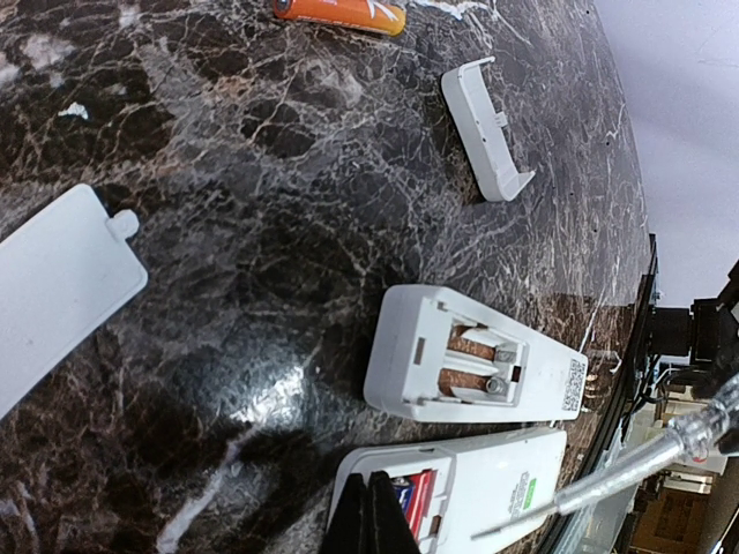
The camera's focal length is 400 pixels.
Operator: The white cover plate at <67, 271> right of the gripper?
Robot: no
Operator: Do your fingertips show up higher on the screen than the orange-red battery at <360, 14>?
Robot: no
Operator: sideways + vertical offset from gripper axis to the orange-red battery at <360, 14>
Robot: left 2mm; up 116mm
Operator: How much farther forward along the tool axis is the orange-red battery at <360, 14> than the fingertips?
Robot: 54mm
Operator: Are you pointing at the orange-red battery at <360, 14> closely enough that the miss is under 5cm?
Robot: no
